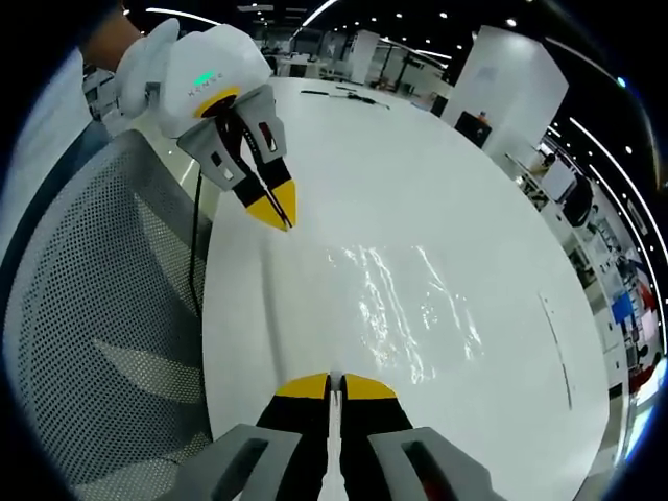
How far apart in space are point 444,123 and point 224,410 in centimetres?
160.9

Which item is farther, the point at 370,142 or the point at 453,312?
the point at 370,142

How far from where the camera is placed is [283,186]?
0.187 m

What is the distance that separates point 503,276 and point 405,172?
29.3 centimetres

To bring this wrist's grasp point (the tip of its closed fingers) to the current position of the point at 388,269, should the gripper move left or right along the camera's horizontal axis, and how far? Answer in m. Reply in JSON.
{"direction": "right", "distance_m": 0.054}

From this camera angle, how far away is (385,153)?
1.522ft

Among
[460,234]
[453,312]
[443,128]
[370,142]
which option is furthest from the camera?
[443,128]

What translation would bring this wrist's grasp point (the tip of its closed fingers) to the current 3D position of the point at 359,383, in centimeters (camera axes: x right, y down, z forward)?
(0.1, 0.2, -3.2)

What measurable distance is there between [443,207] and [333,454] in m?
0.428

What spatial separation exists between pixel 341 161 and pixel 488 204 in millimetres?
423

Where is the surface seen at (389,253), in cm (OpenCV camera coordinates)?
(7.1, -1.7, 27.7)

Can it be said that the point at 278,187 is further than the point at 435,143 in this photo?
No

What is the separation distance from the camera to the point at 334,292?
0.743 ft

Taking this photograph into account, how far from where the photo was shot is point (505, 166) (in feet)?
5.833

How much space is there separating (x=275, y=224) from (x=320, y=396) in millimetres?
167

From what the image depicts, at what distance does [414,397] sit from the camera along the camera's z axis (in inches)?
7.02

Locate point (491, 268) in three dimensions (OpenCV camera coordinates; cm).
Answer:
(27.7, 0.5, 31.8)

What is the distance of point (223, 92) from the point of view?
2.92 inches

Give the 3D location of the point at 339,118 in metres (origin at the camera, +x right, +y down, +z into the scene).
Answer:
(0.015, -0.451, 0.562)

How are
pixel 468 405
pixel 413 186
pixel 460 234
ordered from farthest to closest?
pixel 413 186 > pixel 460 234 > pixel 468 405

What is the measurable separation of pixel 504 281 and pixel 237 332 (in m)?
0.419

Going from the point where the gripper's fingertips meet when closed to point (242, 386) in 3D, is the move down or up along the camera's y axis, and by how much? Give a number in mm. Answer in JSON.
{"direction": "down", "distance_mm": 46}

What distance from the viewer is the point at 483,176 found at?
0.621 m

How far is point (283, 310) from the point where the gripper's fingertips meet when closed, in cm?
9.7

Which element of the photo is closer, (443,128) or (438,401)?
(438,401)

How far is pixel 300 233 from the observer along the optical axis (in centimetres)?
26.1

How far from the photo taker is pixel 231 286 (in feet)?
0.665
